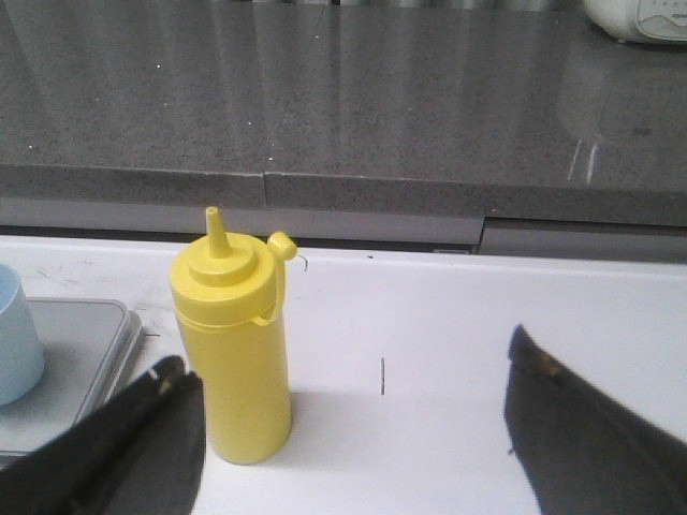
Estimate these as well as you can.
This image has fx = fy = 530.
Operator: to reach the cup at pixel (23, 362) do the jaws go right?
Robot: no
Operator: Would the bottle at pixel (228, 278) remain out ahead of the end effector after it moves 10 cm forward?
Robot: yes
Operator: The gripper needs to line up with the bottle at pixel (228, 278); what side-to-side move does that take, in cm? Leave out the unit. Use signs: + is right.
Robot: -6.4
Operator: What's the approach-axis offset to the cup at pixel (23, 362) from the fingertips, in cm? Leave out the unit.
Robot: 21.0
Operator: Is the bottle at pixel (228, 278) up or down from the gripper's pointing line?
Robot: down
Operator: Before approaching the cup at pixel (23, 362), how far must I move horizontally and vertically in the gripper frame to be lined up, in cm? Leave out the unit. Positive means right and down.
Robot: (-21.8, 12.9)
